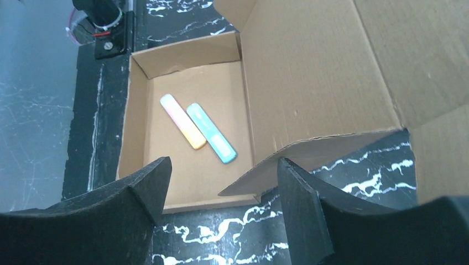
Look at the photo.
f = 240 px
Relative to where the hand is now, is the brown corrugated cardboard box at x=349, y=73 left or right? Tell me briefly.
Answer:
Right for the brown corrugated cardboard box.
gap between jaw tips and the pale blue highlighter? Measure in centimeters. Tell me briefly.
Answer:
approx 20.8 centimeters
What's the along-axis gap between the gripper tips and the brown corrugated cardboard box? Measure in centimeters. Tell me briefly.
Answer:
That'd be 5.4 centimeters.
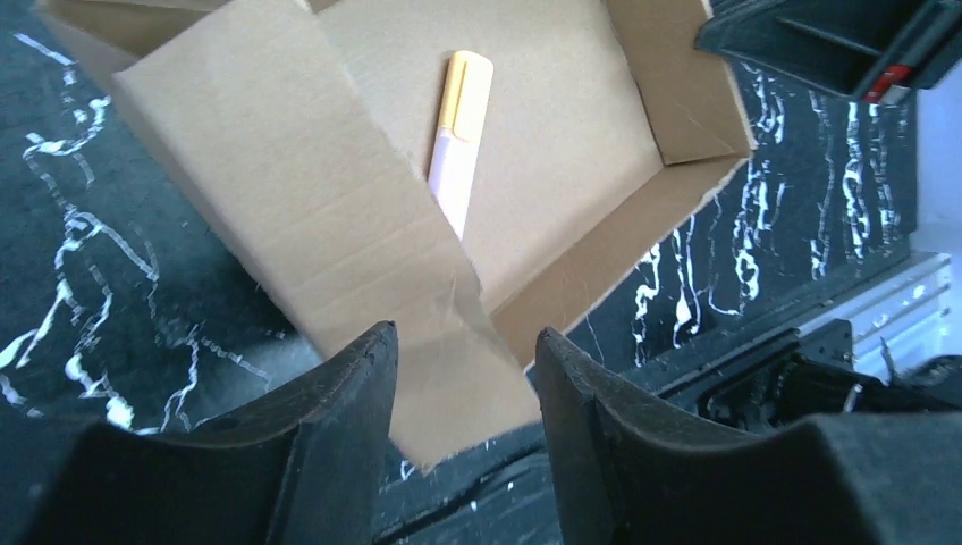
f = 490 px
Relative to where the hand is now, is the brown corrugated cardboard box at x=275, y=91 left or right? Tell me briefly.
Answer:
Left for the brown corrugated cardboard box.
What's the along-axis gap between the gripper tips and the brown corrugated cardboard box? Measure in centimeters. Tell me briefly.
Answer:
That'd be 5.7 centimeters.
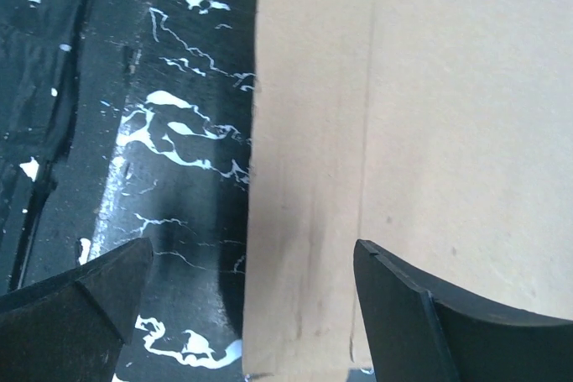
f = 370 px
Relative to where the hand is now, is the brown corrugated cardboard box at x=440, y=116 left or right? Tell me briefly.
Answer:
Right for the brown corrugated cardboard box.
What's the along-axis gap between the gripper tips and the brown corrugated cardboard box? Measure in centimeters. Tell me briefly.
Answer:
That'd be 7.6 centimeters.
